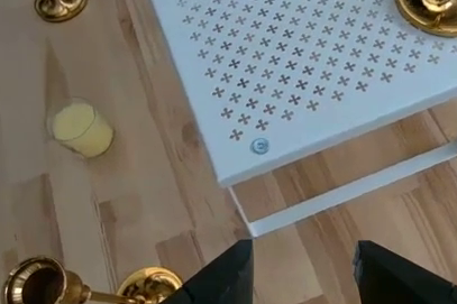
### In this image, should the gripper shift left or right to widen the gap between itself and the candle holder at (46, 289)?
(1) left
(2) right
2

### What is the depth of the yellow candle relative to the candle holder at (46, 289), as seen from the camera: closer or farther?
(1) closer
(2) farther
2

### Which side should the gripper move toward to decrease its distance from the yellow candle?
(1) right
(2) left
2

